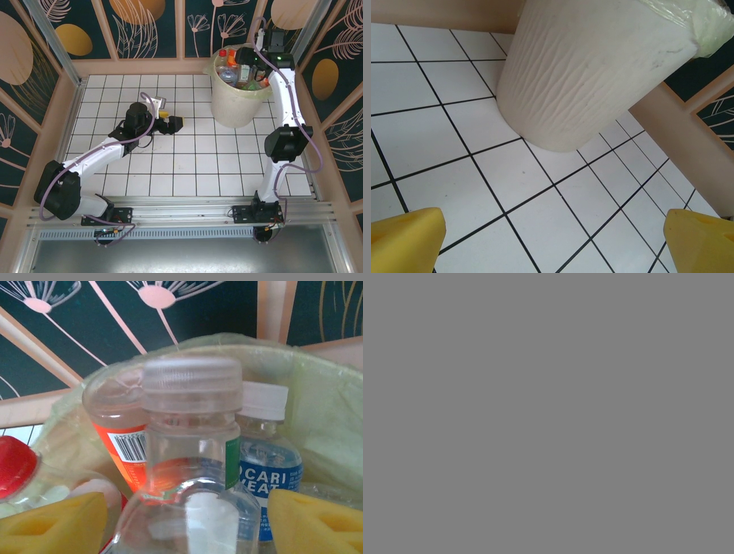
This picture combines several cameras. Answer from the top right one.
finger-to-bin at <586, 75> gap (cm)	22.1
